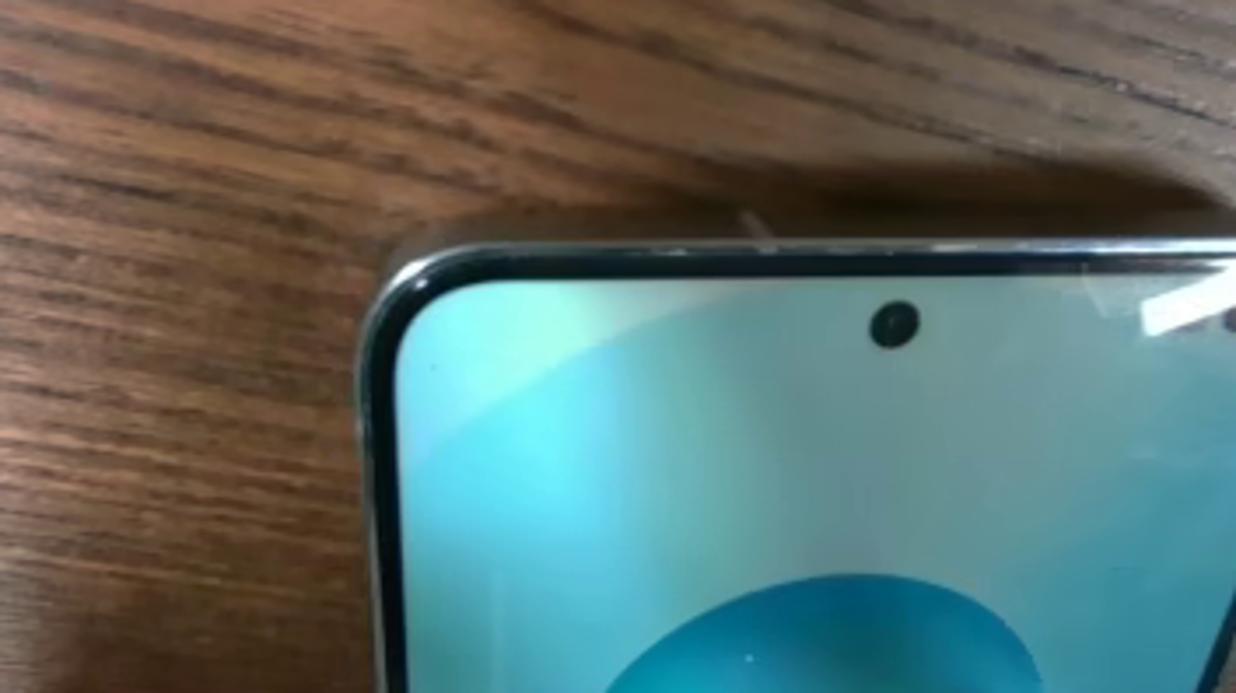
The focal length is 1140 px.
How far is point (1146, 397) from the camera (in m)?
0.085
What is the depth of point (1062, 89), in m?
0.078
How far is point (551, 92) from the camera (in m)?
0.073
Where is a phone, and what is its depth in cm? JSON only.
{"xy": [831, 498], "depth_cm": 8.6}
